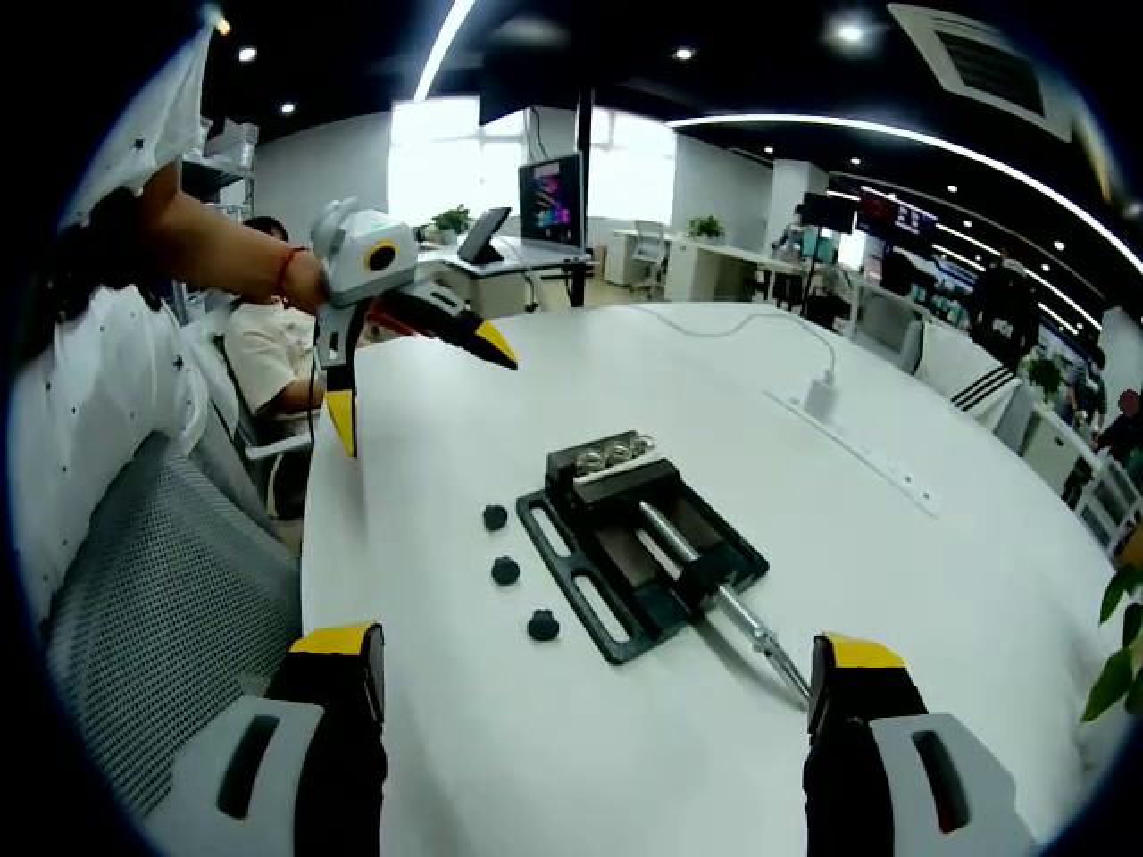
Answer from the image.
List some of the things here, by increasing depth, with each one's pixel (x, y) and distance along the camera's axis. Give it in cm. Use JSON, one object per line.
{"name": "black knob", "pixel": [542, 625], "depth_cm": 19.7}
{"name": "black knob", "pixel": [506, 572], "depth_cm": 23.1}
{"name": "black knob", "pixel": [495, 516], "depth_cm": 27.0}
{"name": "white power strip", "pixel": [893, 472], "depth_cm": 35.8}
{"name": "computer monitor", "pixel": [550, 190], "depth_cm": 73.4}
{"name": "computer monitor", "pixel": [836, 215], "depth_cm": 227.6}
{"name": "green potted plant", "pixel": [452, 222], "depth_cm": 244.3}
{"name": "white cabinet", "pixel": [692, 275], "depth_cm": 326.1}
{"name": "green potted plant", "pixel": [708, 227], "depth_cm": 331.2}
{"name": "gray mesh chair", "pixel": [650, 236], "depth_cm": 355.1}
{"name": "white cabinet", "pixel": [620, 268], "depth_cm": 396.9}

